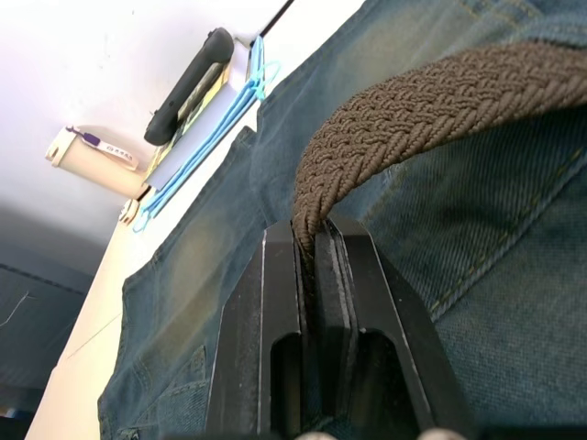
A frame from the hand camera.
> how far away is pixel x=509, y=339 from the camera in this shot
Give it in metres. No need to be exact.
0.10 m
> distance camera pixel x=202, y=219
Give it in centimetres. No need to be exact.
40 cm
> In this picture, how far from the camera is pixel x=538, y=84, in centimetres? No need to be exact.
7 cm
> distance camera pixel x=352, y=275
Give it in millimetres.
66 mm
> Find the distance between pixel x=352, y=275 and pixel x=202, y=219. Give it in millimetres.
351 mm
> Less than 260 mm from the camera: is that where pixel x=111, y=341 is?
No
